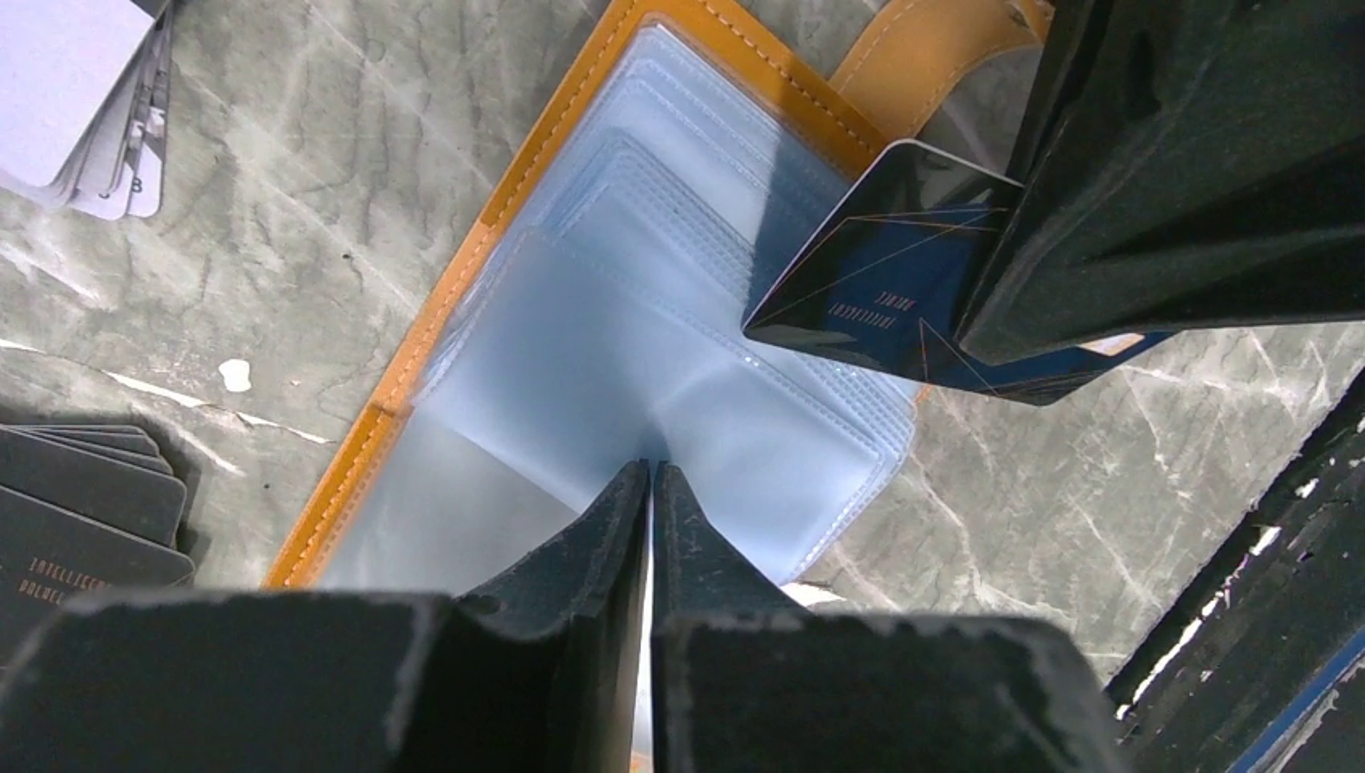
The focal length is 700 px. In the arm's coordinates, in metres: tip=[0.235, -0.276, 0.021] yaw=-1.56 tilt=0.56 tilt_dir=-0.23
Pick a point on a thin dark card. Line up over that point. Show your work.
Thin dark card: at (97, 487)
Where the gripper would land: (647, 450)
Error right in the picture ≈ -0.112 m
Error up in the picture ≈ 0.001 m
Picture right, in the arm's axes = (cos(yaw), sin(yaw)) = (cos(-1.56), sin(-1.56)) = (0.011, -1.000)
Picture up, in the arm's axes = (-sin(yaw), cos(yaw)) = (1.000, 0.011)
Move = error right × picture right + error up × picture up = -0.112 × (0.011, -1.000) + 0.001 × (1.000, 0.011) = (0.000, 0.112) m
New position = tip + move = (0.235, -0.276) + (0.000, 0.112) = (0.235, -0.164) m
Length of the move = √(0.000² + 0.112²) = 0.112 m
Already lined up (within 0.02 m)? 0.112 ≥ 0.02, so no
